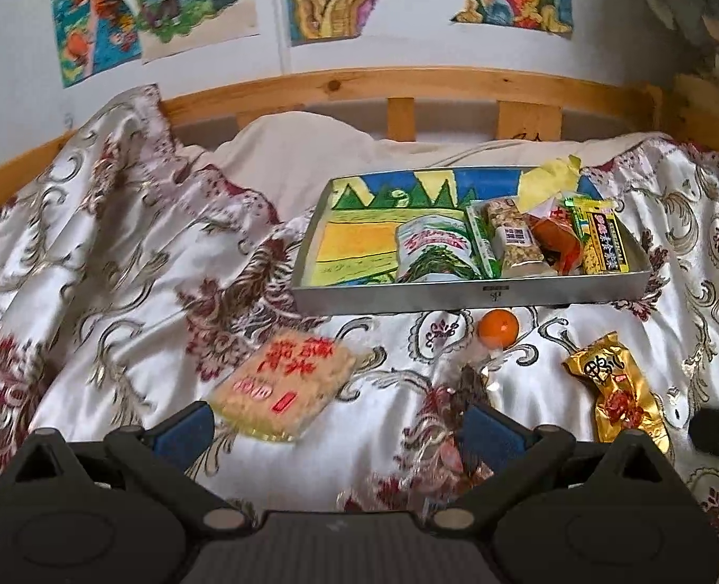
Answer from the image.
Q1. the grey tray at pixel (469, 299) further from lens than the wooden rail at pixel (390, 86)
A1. no

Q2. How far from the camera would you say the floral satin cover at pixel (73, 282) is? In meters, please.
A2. 0.303

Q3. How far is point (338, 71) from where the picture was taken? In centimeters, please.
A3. 57.5

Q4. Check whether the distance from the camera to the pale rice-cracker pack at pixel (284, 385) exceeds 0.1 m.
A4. yes

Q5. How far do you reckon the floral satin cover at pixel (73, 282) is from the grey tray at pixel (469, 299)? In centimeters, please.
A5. 37.3

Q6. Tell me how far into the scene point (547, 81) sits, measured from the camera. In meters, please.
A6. 0.539

